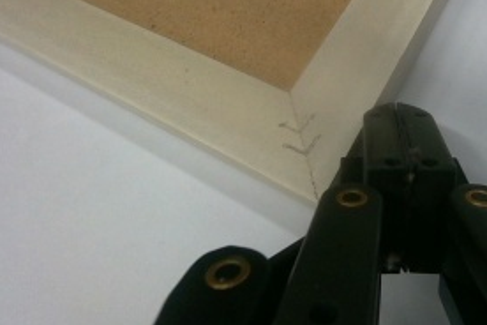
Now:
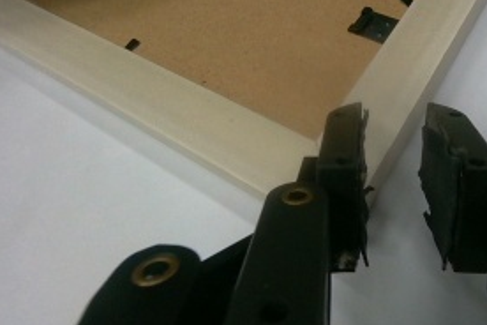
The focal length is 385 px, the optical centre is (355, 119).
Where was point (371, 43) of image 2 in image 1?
out of view
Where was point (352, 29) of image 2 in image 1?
out of view
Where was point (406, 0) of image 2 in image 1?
out of view
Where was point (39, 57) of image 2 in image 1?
out of view
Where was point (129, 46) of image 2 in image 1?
out of view
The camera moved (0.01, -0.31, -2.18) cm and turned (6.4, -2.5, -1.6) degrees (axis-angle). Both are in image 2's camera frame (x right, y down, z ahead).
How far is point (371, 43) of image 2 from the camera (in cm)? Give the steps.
In image 1: out of view, so can't triangulate
Depth by eye ≈ 15.5 cm
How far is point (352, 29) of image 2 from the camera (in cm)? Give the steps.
In image 1: out of view, so can't triangulate
Depth by eye ≈ 16.1 cm
